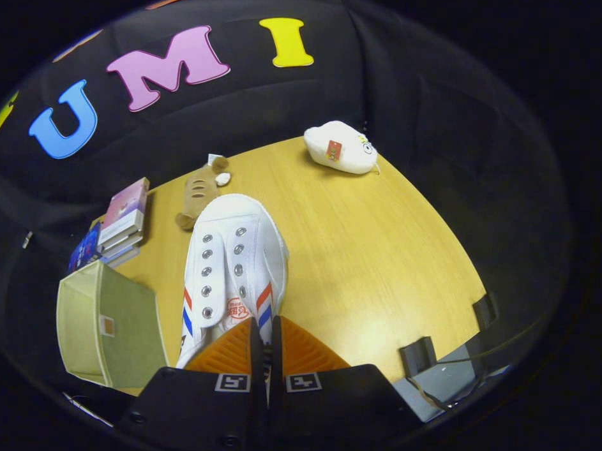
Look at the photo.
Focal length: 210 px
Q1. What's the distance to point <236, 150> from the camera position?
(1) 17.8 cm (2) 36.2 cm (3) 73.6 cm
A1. 3

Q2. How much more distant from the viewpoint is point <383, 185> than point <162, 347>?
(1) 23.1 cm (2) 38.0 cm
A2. 1

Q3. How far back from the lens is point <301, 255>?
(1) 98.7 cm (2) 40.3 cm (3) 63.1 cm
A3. 2

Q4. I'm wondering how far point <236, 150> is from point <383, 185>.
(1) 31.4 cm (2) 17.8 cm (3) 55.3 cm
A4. 3

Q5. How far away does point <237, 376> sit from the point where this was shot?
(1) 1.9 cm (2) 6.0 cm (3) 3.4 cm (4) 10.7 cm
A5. 2

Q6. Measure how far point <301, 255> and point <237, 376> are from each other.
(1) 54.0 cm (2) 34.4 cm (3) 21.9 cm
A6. 2

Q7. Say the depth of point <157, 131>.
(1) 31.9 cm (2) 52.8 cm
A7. 2

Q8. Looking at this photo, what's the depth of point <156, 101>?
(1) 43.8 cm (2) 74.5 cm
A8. 1

